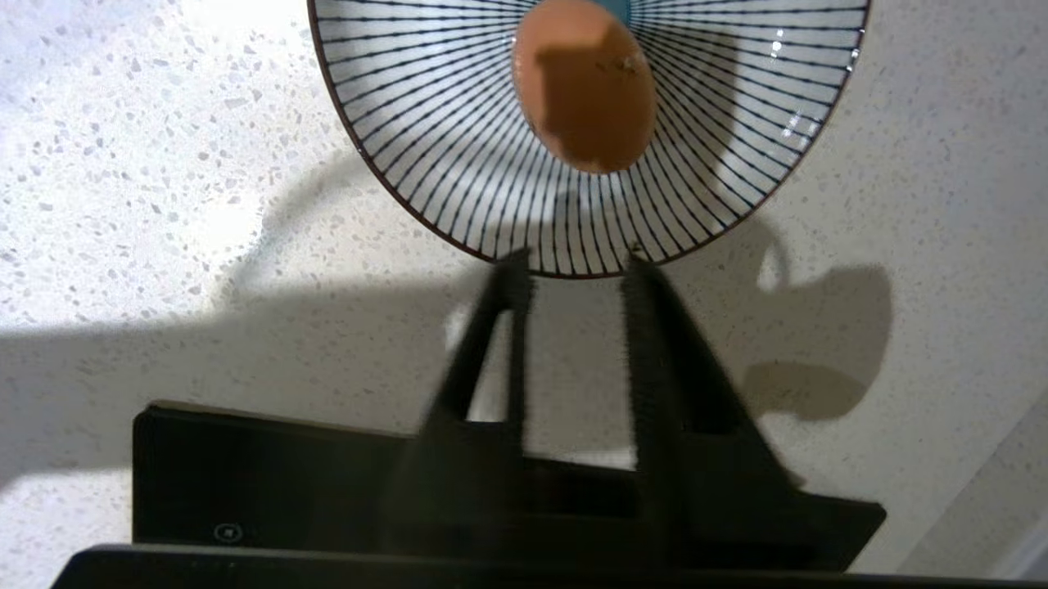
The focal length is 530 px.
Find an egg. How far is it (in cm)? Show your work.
Position in the image: (584, 97)
Edges: (515, 89), (654, 85)
Apparent span = √((654 - 515)² + (89 - 85)²) = 139 px
Real span ≈ 4.3 cm
Depth = focal length × real span / apparent span = 530 × 4.3 / 139 = 16.4 cm
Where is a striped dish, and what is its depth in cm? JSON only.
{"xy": [393, 164], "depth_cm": 18.3}
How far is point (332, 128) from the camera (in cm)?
19.8
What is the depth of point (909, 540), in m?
0.340
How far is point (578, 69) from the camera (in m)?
0.155
